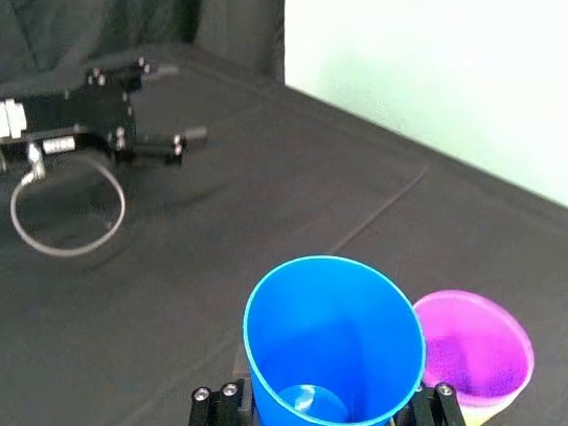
Check whether the distance from the camera to the spot at (213,381) is below 20 cm. Answer yes or no.
Answer: no
Does the purple cup located at (476,350) lie farther from the camera than the blue cup located at (333,338)? Answer yes or no.
Answer: yes
If you measured straight from the lime-green cup located at (474,419) to the spot at (506,102) with a ruler, what would you get (cm)?
Answer: In the real scene, the lime-green cup located at (474,419) and the spot at (506,102) are separated by 62.6 cm, point to point.
Check if the lime-green cup located at (474,419) is closer to camera than the spot at (560,178). Answer yes or no.
Answer: yes
depth from camera for the spot at (528,402)
(in cm)
Answer: Relative to the camera, the spot at (528,402) sits at a depth of 27.5 cm.
Work out how far the spot at (506,102) is from the camera's viewpoint. (in cm)
Answer: Seen from the camera, the spot at (506,102) lies at a depth of 67.9 cm.
